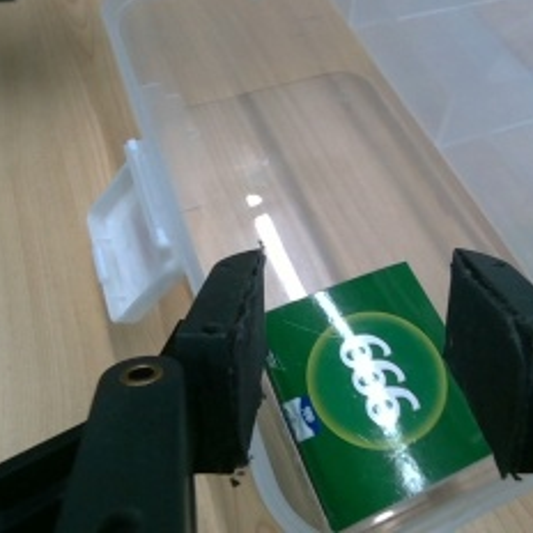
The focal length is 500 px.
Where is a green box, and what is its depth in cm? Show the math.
Location: (375, 412)
Opposite edges: (331, 287), (411, 495)
Span in the image = √((411 − 331)² + (495 − 287)²) = 223 px
Actual span ≈ 8.4 cm
Distance = focal length × actual span / span in the image = 500 × 8.4 / 223 = 18.8 cm
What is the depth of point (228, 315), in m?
0.078
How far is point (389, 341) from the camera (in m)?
0.200
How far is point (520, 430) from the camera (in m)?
0.075
